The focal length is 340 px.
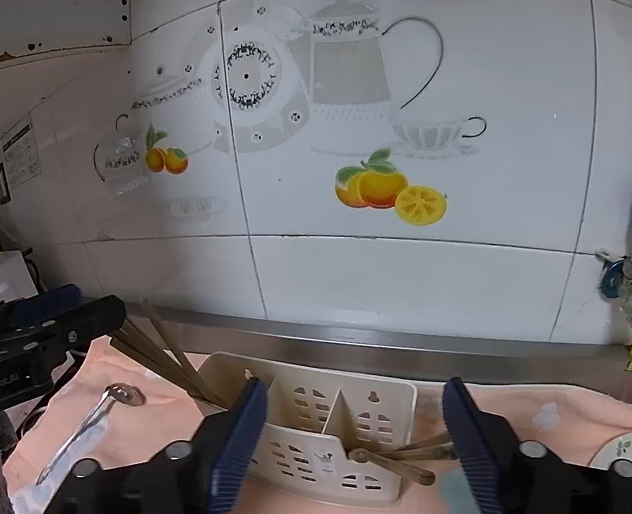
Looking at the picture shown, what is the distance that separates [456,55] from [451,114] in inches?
2.05

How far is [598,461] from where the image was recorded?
227 millimetres

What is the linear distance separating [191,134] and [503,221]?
0.318 meters

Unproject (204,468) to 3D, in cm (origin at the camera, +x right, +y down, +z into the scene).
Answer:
(-2.7, 4.8, 6.6)

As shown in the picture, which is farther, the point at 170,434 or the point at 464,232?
the point at 170,434

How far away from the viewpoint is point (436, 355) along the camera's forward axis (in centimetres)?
33.0

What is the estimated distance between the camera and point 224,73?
0.954 ft

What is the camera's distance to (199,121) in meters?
0.321

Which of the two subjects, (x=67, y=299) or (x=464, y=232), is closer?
(x=67, y=299)

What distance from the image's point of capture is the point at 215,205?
361 millimetres

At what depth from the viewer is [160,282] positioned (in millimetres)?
447

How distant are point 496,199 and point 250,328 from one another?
30.3 cm

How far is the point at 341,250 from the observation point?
339 millimetres

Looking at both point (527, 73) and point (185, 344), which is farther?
point (185, 344)

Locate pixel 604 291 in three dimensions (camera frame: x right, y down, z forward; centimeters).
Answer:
(29.0, 2.6, 25.6)

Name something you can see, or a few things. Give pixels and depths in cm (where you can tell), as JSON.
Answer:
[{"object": "metal spoon", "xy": [125, 394], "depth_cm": 42.6}, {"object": "caddy", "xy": [331, 436]}]

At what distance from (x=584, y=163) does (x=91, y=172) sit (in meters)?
0.573

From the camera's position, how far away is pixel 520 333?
313mm
